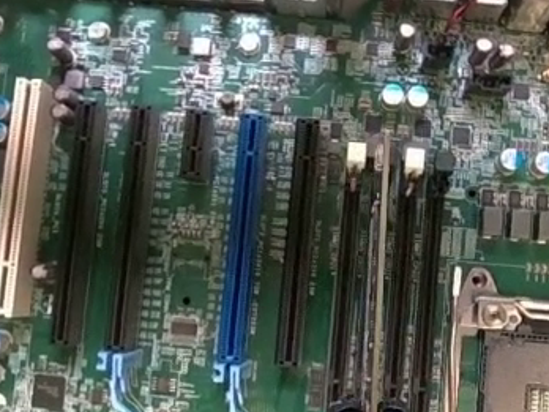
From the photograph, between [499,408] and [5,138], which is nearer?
[499,408]

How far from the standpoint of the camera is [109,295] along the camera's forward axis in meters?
0.225

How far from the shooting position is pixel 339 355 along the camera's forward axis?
0.222 m

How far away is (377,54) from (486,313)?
4.16 inches

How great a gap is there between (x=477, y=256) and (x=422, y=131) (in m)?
0.051

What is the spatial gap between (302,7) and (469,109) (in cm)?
7.4

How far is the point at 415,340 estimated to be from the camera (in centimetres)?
22.0

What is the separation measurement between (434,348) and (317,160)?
8.1cm

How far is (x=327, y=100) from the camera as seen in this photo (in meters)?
0.239

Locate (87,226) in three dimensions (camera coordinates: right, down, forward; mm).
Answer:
(-68, 8, 232)

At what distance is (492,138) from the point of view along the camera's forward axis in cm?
23.2

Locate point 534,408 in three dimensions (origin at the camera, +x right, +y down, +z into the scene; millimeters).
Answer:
(94, 73, 214)

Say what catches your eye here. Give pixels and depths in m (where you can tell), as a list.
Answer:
- green motherboard [180, 245]: 0.235 m
- white clips [355, 155]: 0.216 m
- ram [379, 275]

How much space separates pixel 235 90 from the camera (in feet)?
0.794

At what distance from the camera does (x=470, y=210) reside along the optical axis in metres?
0.228

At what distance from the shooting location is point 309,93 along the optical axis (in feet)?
0.787
